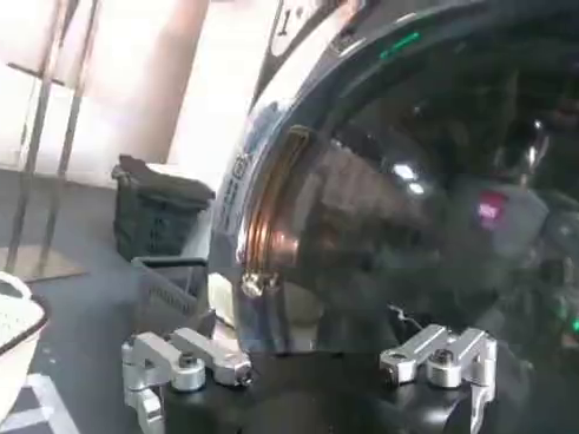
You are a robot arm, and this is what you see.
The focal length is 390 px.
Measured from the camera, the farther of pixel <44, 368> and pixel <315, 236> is pixel <44, 368>.
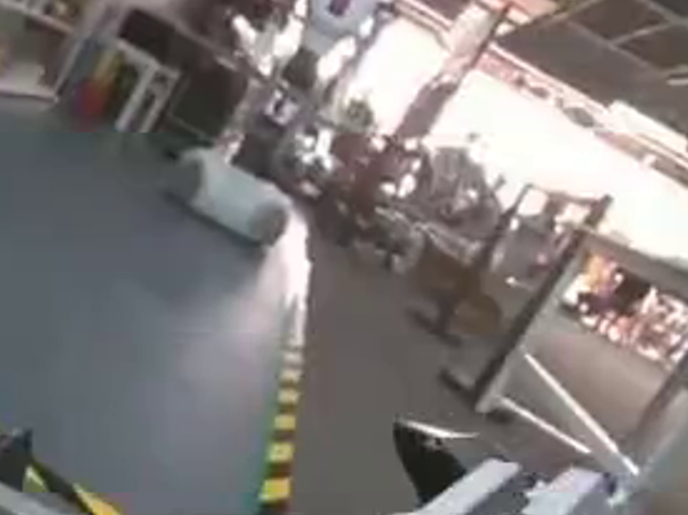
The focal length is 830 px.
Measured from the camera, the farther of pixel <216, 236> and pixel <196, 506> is pixel <216, 236>.
